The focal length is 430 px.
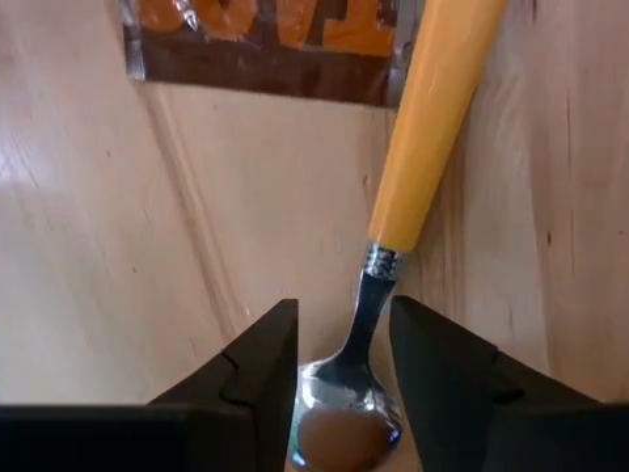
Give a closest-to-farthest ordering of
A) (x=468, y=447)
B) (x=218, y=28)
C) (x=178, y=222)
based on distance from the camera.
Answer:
(x=468, y=447) → (x=218, y=28) → (x=178, y=222)

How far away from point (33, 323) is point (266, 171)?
0.11 metres

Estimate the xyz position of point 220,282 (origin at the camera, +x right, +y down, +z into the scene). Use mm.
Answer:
(-30, 15, 137)

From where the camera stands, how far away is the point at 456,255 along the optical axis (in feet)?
0.40

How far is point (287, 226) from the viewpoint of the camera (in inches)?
5.02

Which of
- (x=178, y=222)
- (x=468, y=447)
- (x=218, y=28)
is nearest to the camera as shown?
(x=468, y=447)

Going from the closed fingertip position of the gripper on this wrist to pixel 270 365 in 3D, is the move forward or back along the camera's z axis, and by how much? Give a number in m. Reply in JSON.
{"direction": "back", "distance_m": 0.041}

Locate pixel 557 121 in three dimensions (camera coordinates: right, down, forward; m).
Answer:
(0.061, -0.029, 0.107)

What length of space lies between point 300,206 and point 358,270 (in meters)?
0.03

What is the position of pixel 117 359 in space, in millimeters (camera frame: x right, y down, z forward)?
(-73, 46, 154)

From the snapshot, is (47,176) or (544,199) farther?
(47,176)

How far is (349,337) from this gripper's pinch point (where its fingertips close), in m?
0.02

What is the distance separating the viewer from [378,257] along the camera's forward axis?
0.12m

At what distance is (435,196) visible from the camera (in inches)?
4.64

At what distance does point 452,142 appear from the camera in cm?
10.9

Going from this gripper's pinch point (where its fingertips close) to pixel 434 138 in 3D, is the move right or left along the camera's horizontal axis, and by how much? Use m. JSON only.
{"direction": "right", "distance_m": 0.022}

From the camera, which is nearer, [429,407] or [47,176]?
[429,407]

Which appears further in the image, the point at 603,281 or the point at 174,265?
the point at 174,265

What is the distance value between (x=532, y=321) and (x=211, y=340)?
0.10m

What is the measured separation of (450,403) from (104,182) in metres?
0.12

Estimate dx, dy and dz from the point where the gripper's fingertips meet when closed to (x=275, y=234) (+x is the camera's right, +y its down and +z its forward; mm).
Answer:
(-20, -21, 19)

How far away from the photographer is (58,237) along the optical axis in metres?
0.14

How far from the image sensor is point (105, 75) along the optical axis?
0.12 metres

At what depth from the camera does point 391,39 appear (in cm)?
10.7

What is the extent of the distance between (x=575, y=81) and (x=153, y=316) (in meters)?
0.14

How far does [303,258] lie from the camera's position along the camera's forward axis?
5.10 inches

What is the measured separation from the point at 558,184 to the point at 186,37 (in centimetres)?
10.7
